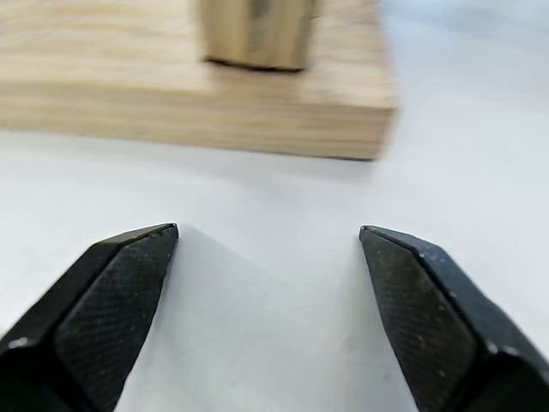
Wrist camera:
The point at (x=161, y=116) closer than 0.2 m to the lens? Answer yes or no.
Yes.
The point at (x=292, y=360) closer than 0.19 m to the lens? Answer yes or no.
Yes.
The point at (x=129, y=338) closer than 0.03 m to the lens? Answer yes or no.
No.
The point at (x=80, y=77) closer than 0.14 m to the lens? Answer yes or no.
Yes.
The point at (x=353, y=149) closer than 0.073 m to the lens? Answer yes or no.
No.
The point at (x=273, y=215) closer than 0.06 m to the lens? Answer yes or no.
No.
